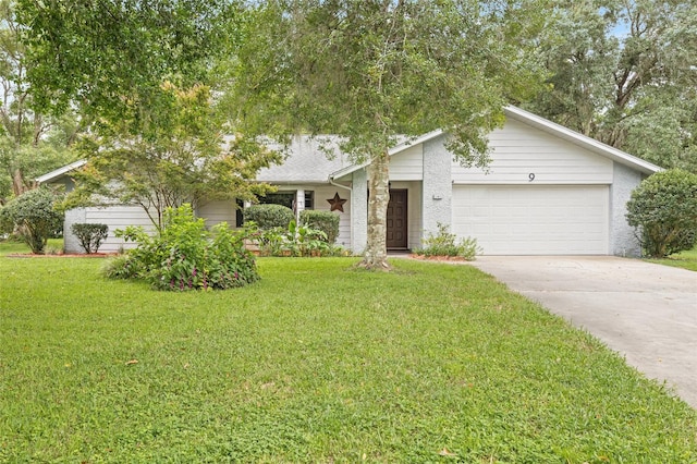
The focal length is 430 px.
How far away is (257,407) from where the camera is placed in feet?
8.99

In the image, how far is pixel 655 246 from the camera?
12.4 metres

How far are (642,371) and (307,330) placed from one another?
2.93 m

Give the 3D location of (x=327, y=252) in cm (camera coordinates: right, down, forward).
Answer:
(-63, 60, 1284)

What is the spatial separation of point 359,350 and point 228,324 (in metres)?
1.65

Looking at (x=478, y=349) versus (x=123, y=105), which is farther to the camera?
(x=123, y=105)

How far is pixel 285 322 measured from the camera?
476 centimetres

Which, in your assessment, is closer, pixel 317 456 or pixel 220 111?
pixel 317 456

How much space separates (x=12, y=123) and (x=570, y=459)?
2972cm

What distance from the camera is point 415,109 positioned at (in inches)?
322

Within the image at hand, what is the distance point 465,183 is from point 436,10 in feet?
23.0

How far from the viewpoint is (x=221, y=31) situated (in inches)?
221

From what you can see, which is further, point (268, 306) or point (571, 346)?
point (268, 306)

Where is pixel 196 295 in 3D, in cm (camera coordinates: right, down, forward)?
(-217, 91, 621)

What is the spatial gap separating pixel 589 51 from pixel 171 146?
58.1ft

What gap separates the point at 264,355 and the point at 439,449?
6.03 feet

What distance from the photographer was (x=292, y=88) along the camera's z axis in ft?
27.6

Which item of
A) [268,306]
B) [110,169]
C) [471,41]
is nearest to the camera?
[268,306]

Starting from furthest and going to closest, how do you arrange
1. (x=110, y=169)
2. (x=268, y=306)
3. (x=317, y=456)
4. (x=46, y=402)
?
(x=110, y=169) → (x=268, y=306) → (x=46, y=402) → (x=317, y=456)

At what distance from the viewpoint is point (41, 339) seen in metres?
4.12

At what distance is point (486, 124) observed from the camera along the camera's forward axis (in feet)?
27.2

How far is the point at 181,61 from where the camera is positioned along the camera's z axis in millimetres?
5621

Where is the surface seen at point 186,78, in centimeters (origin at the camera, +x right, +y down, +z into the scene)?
(-217, -205, 581)
